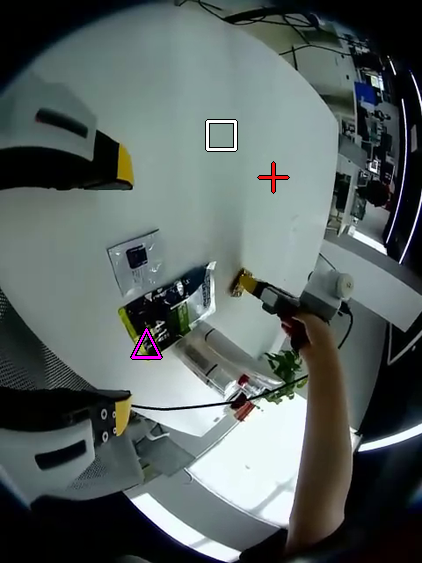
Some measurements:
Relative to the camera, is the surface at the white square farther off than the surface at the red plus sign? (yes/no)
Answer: no
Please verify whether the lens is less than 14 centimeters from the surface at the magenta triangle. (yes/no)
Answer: no
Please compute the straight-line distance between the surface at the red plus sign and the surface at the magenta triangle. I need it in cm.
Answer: 37.7 centimeters
